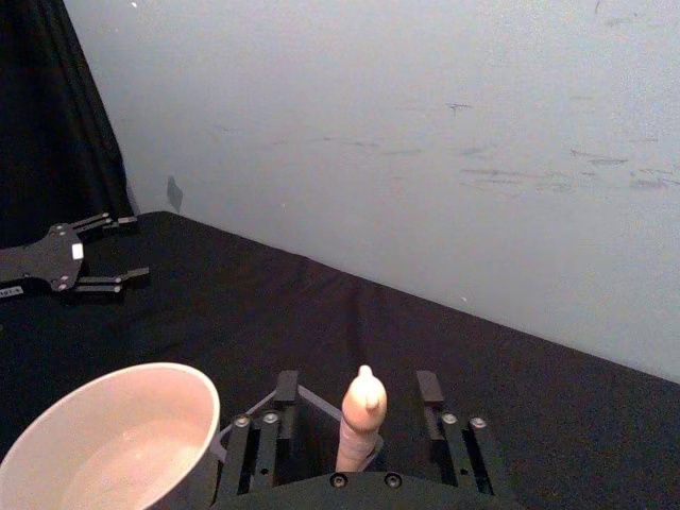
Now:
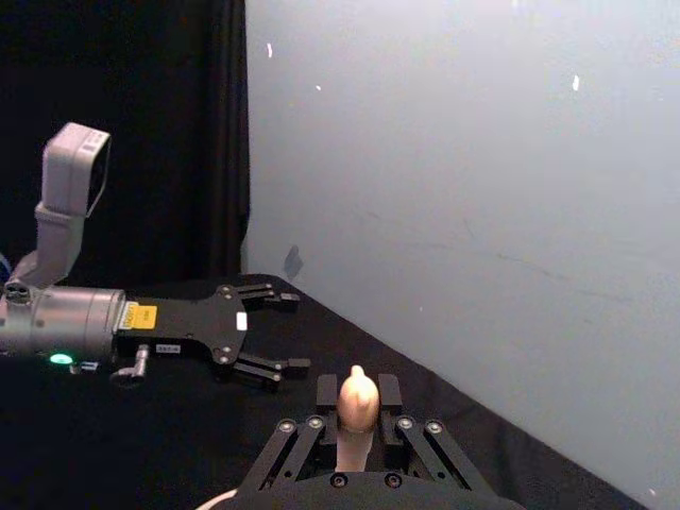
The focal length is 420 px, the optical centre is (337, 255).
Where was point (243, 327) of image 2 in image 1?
[79, 256]
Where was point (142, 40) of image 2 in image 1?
out of view
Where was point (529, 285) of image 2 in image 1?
[352, 159]
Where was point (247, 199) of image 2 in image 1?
[112, 140]
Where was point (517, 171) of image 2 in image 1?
[317, 55]
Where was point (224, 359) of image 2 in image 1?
[63, 286]
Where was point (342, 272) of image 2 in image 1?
[215, 190]
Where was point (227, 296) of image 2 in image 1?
[61, 234]
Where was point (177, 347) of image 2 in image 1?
[18, 288]
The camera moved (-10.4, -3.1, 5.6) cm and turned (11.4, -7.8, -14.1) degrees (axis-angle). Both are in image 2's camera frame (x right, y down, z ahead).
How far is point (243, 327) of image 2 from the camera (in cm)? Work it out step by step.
Match in image 1: (79, 256)
Lens distortion: small
Without the rotation = (79, 256) rotated by (-11.4, 7.8, 14.1) degrees = (148, 284)
Shift in x = 148 - 243 = -95 px
Pixels from centre = 148 - 337 = -189 px
Depth = (focal length × move right - pixels from centre × move ahead) / shift = (420 × (-10.4) - (-189) × 5.6) / (-95) = (-4368 - (-1058.4)) / (-95) = -3309.6 / (-95) = 34.8 cm
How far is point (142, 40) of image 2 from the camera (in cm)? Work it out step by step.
Match in image 1: out of view, so can't triangulate
Estimated depth ≈ 80.9 cm
